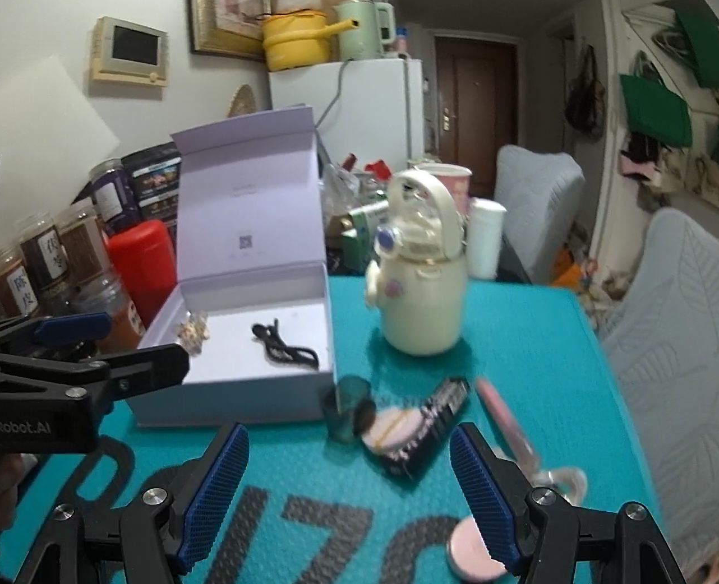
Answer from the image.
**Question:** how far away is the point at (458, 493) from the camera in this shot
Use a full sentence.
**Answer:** The range from the camera to the point at (458, 493) is 229 mm.

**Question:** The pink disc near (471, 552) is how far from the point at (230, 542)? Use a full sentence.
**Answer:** The distance from the point at (230, 542) to the pink disc near (471, 552) is 176 mm.

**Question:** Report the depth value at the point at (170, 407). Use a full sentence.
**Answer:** The depth of the point at (170, 407) is 285 mm.

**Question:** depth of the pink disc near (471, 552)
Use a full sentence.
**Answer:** From where the picture was taken, the pink disc near (471, 552) is about 169 mm away.

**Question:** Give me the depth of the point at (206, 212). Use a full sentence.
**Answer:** The picture puts the point at (206, 212) at a depth of 474 mm.

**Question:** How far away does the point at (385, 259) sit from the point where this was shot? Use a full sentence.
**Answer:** From the viewpoint of this photo, the point at (385, 259) is 345 mm away.

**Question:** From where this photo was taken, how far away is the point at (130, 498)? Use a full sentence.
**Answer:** From the viewpoint of this photo, the point at (130, 498) is 217 mm away.

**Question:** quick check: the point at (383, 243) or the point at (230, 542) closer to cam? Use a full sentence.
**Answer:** Between the point at (383, 243) and the point at (230, 542), the one closer to the camera is the point at (230, 542).

